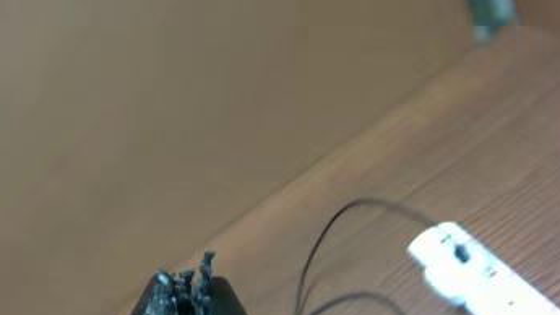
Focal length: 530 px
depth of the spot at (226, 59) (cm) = 77.7
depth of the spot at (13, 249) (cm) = 79.9
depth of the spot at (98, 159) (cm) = 77.7
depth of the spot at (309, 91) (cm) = 86.8
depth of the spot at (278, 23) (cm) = 78.1
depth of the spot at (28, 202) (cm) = 76.6
